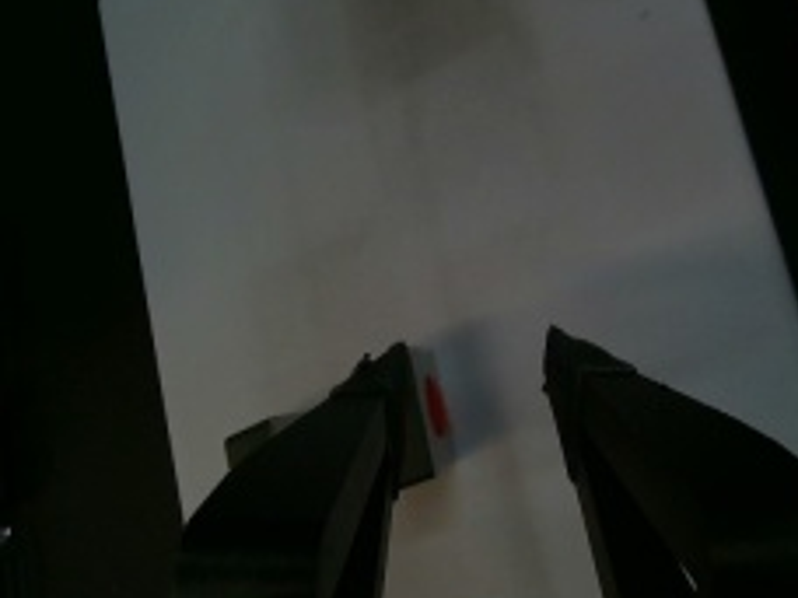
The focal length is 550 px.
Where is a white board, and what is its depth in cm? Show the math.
Location: (456, 169)
Edges: (165, 394), (764, 210)
Apparent span = sqrt((764 - 165)^2 + (394 - 210)^2) = 627 px
Physical span ≈ 26.3 cm
Depth = focal length * physical span / apparent span = 550 * 26.3 / 627 = 23.1 cm
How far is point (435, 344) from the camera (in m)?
0.229
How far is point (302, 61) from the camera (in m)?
0.252
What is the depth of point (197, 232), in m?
0.259
